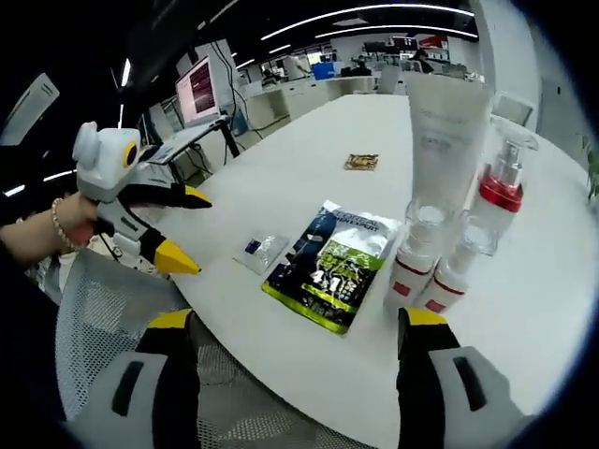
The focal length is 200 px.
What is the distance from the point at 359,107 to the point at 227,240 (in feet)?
2.439

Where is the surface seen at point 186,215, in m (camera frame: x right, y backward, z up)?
(-0.262, -0.423, 0.024)

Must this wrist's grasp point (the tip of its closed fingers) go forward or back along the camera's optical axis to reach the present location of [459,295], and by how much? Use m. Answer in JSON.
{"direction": "back", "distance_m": 0.038}

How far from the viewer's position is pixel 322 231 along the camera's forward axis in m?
0.263

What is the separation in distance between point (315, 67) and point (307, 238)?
2.885 m

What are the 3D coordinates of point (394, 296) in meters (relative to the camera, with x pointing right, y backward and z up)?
(0.083, -0.146, -0.061)

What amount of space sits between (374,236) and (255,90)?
12.704 feet

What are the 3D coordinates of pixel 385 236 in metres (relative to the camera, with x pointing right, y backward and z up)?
(0.111, -0.230, -0.013)

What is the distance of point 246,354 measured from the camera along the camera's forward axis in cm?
17.4

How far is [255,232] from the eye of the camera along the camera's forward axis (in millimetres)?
308

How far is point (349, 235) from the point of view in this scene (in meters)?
0.246

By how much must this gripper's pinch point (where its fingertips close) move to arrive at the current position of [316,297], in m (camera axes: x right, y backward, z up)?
(0.010, -0.073, -0.022)

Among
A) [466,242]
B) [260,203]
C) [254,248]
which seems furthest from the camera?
[260,203]

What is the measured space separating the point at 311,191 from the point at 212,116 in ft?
1.620

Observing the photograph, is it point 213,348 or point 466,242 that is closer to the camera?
point 466,242

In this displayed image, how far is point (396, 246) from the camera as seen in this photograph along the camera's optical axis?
0.713 feet

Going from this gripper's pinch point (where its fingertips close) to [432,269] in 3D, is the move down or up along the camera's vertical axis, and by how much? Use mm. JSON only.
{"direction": "up", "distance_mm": 28}

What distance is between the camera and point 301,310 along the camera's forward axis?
0.645 feet

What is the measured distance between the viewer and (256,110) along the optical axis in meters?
3.234

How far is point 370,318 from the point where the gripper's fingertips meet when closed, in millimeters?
83

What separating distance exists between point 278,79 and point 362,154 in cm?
445.0

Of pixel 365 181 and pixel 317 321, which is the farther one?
pixel 365 181

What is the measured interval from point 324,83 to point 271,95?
61.36 inches

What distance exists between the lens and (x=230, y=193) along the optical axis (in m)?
0.428

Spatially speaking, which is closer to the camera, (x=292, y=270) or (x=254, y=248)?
(x=292, y=270)

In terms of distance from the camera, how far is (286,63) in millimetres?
3560

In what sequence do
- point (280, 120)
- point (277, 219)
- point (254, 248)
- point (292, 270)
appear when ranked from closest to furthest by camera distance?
point (292, 270) → point (254, 248) → point (277, 219) → point (280, 120)
